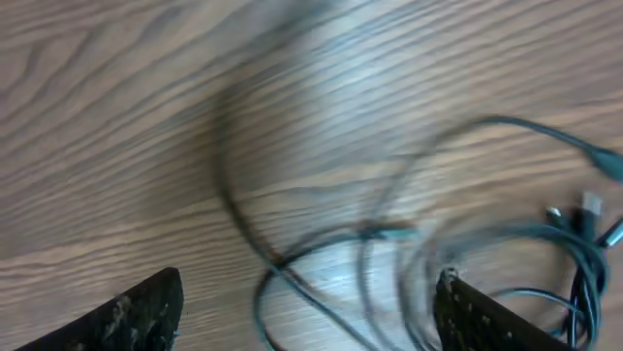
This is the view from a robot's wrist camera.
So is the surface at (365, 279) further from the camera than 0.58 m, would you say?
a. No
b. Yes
a

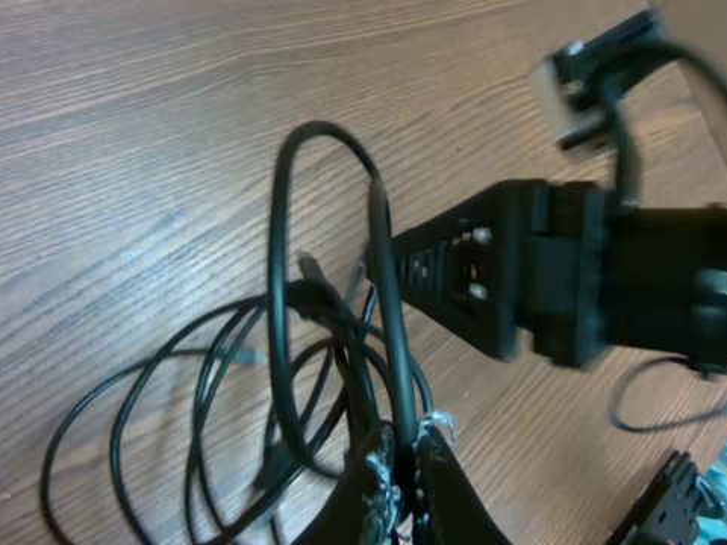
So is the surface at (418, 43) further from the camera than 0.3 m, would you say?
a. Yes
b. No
a

